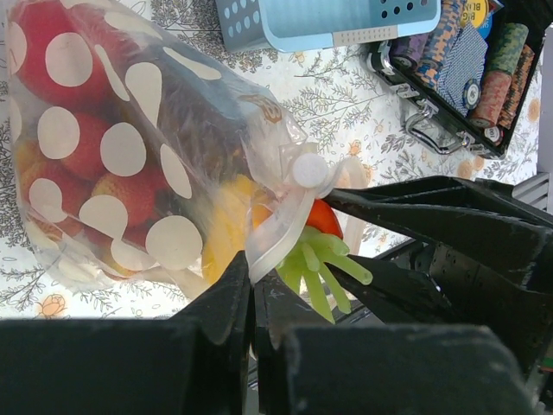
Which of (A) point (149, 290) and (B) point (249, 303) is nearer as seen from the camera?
(B) point (249, 303)

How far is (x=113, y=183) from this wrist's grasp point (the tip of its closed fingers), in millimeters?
101

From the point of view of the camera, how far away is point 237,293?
0.318 feet

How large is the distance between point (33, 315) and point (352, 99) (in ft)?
1.275

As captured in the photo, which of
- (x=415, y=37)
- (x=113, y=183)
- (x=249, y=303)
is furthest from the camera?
(x=415, y=37)

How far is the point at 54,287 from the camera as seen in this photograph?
29.7 centimetres

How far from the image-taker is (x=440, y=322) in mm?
173

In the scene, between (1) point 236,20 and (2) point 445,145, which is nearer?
(1) point 236,20

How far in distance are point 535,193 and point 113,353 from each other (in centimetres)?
87.0

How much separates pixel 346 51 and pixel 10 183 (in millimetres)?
355

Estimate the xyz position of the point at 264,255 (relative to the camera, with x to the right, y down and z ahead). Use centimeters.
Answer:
(-0.4, 1.6, 12.3)

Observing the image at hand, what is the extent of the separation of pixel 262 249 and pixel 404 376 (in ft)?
0.311

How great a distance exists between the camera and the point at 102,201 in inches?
8.14

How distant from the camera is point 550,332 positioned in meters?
0.131

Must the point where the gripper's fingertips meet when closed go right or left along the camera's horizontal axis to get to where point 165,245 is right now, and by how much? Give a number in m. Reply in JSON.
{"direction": "left", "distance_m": 0.046}

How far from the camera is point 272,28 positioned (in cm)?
36.6

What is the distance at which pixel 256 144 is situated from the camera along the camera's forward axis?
0.477 feet

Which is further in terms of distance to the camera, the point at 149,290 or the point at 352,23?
the point at 352,23

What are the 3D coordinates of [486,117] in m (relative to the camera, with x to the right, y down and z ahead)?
(0.290, -0.125, 0.528)

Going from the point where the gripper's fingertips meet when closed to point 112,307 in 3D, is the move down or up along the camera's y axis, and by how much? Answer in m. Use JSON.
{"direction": "down", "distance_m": 0.070}

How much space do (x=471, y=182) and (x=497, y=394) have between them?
7.49 inches

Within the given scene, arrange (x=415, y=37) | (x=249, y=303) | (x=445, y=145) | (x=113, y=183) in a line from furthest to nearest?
(x=445, y=145)
(x=415, y=37)
(x=113, y=183)
(x=249, y=303)

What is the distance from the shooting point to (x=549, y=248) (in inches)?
4.87

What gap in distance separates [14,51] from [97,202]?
0.397 feet

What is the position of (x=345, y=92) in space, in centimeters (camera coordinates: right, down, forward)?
(7.8, -13.3, 43.2)

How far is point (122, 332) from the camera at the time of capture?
3.2 centimetres

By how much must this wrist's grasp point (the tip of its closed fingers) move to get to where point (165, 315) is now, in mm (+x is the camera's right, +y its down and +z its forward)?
(-99, 84, 206)
